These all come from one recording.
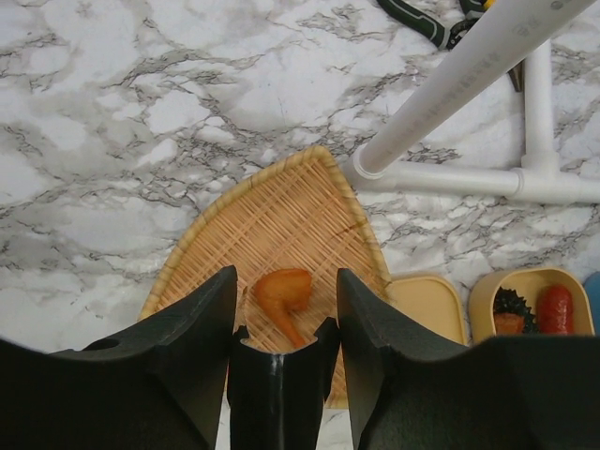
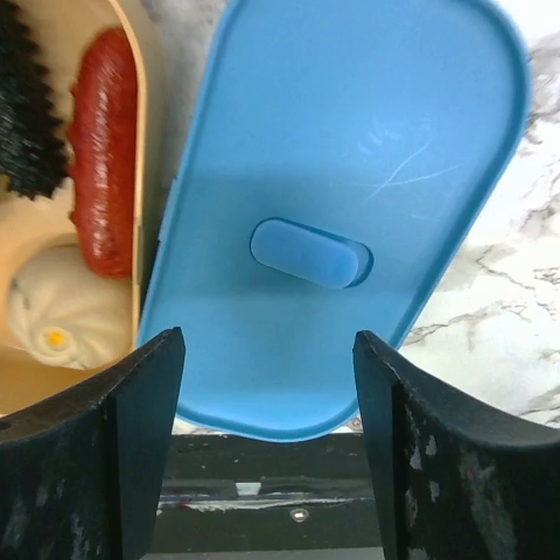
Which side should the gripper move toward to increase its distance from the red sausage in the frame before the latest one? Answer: left
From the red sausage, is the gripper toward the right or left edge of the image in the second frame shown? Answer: right
